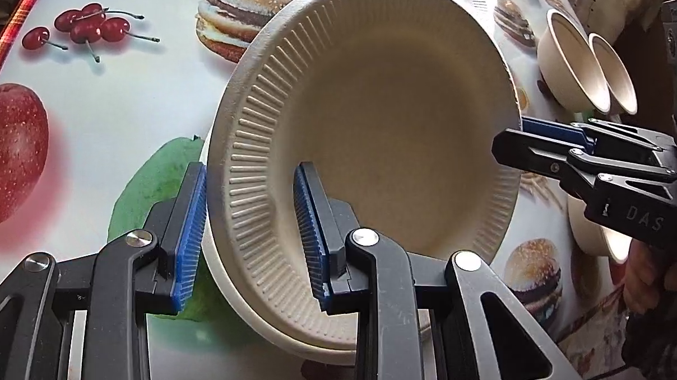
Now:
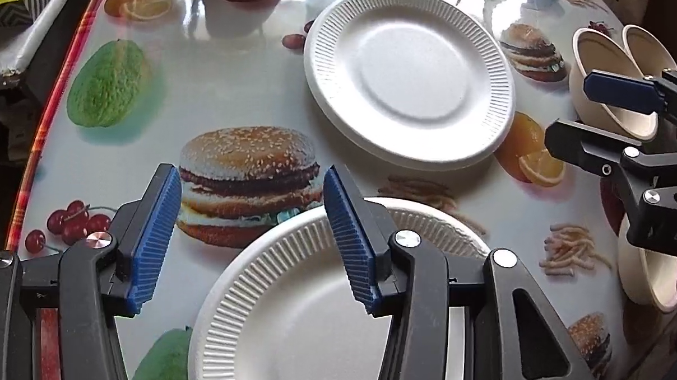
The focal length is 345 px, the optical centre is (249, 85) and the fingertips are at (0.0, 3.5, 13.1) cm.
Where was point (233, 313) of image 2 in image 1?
[253, 120]
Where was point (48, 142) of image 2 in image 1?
out of view
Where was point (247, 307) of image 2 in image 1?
[266, 119]
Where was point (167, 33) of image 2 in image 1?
out of view
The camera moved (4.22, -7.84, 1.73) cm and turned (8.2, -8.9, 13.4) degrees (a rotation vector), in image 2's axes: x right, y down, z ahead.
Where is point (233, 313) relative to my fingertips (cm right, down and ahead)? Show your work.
In image 1: (253, 120)
Lens distortion: too large to triangulate
Depth by eye ≈ 14.6 cm
Right of the camera ≈ -0.8 cm
Down from the camera ≈ 11.5 cm
From the fingertips = (right, down, depth) − fingertips = (-0.8, 11.5, 14.6) − (0.0, 3.5, 13.1) = (-0.8, 8.0, 1.5) cm
Between the fingers? no
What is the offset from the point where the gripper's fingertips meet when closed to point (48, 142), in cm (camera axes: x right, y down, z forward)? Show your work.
In image 1: out of view, so can't triangulate
Depth by eye ≈ 23.1 cm
Right of the camera ≈ -15.5 cm
Down from the camera ≈ 4.4 cm
From the fingertips = (right, down, depth) − fingertips = (-15.5, 4.4, 23.1) − (0.0, 3.5, 13.1) = (-15.5, 0.9, 10.0) cm
Between the fingers? no
